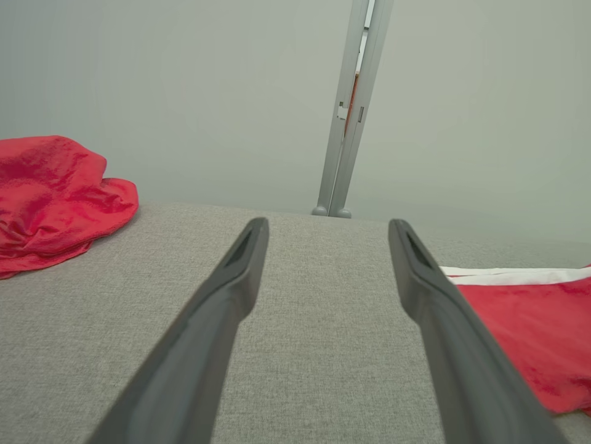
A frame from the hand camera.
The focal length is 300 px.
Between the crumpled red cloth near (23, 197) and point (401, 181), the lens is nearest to the crumpled red cloth near (23, 197).
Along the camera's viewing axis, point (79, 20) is 22.5in out.
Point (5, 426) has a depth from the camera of 7.1in.
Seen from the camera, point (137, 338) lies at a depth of 9.3in.
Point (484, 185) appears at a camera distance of 29.9in.
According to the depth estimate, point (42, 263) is 11.7in from the camera.
